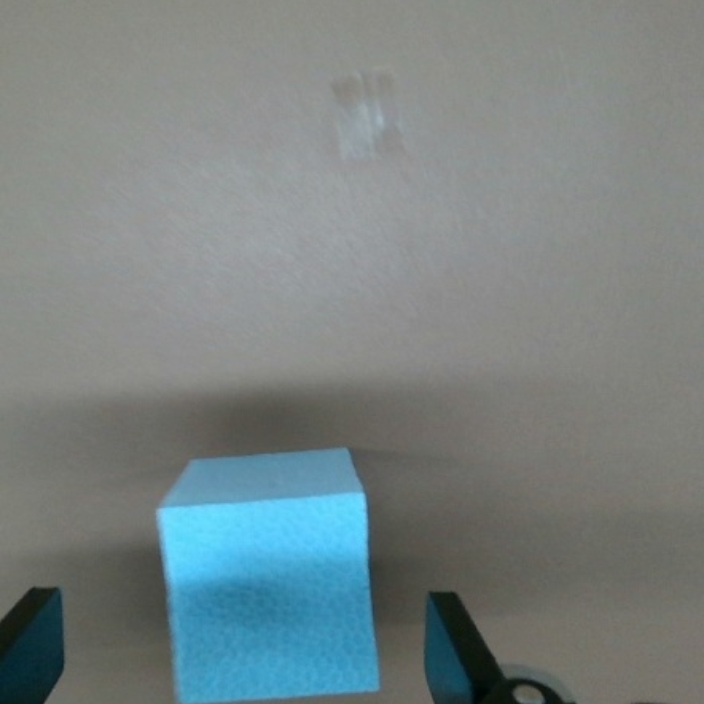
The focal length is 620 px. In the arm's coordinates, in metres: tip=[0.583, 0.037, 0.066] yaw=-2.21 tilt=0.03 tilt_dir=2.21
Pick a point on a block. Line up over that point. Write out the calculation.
Block: pixel (268, 594)
Going straight down, the gripper lands at: (246, 603)
Gap right in the picture: about 0.005 m
Gap up in the picture: about 0.003 m
Picture right, in the arm's axes = (cos(yaw), sin(yaw)) = (cos(-2.21), sin(-2.21)) = (-0.597, -0.803)
Picture up, in the arm's axes = (-sin(yaw), cos(yaw)) = (0.803, -0.597)
Move = gap right * picture right + gap up * picture up = 0.005 * (-0.597, -0.803) + 0.003 * (0.803, -0.597) = (-0.001, -0.006) m
Target = tip + move = (0.583, 0.037) + (-0.001, -0.006) = (0.582, 0.031) m
Distance to move = sqrt((-0.001)^2 + (-0.006)^2) = 0.006 m
Lined up before the move (within 0.02 m)? 0.006 < 0.02, so yes
